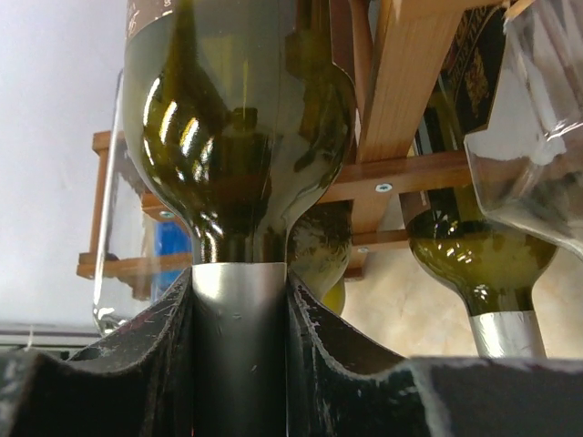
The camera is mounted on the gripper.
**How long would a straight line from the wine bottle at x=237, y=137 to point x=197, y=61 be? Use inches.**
0.8 in.

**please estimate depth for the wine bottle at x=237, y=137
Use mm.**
95 mm.

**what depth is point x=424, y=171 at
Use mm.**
172 mm.

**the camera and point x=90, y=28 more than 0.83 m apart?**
No.

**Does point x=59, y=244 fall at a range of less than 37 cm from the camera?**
No.

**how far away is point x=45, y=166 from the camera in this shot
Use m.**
0.428 m.

